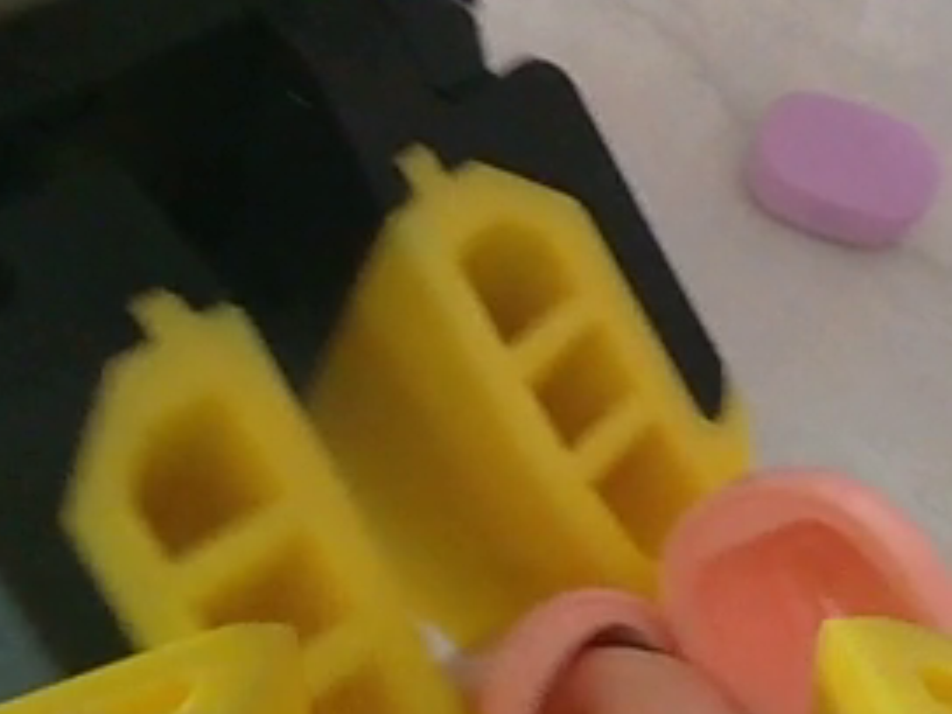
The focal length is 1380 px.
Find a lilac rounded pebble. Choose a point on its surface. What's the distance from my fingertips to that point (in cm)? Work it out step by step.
Where the fingertips would meet: pixel (558, 695), depth ≈ 9.3 cm
Lilac rounded pebble: pixel (845, 173), depth ≈ 43.0 cm
Ahead = object depth - fingertip depth = 43.0 - 9.3 = 33.7 cm
Right of the fingertips ≈ 9.5 cm
Down from the fingertips ≈ -3.6 cm
Straight-line distance = sqrt(ahead^2 + right^2 + down^2) = sqrt(33.7^2 + 9.5^2 + (-3.6)^2) = 35.2 cm
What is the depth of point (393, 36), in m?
0.125
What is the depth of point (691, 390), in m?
0.130
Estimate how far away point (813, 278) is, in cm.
43.7
